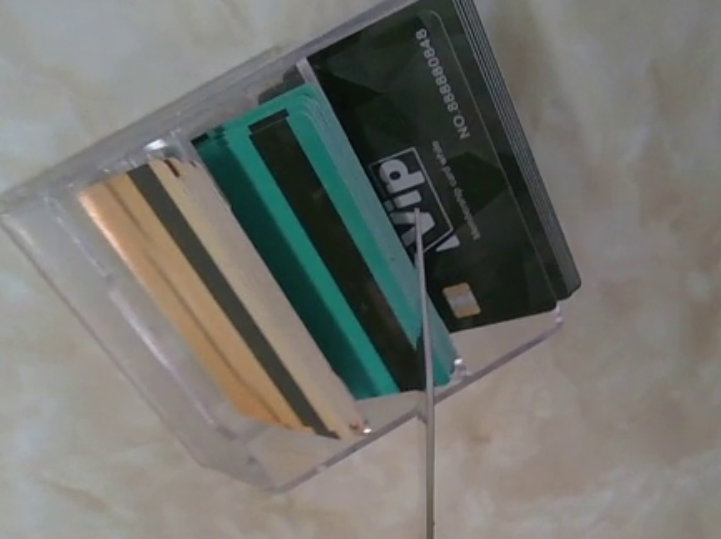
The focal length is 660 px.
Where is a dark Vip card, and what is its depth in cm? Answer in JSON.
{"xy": [413, 102], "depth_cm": 16.1}
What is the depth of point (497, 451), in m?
0.285
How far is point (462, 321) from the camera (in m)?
0.199
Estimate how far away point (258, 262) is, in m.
0.163
